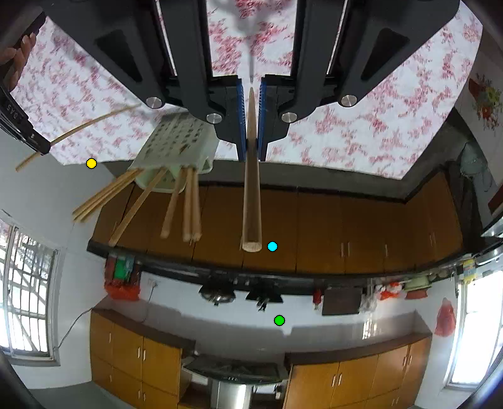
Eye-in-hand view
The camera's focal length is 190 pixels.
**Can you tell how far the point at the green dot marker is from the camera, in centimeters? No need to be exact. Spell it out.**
one hundred sixty-two centimetres

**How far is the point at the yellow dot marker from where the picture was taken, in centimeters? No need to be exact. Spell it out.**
one hundred forty centimetres

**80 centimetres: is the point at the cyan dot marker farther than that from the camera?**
yep

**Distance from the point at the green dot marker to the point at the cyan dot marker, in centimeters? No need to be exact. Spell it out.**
eighty-four centimetres

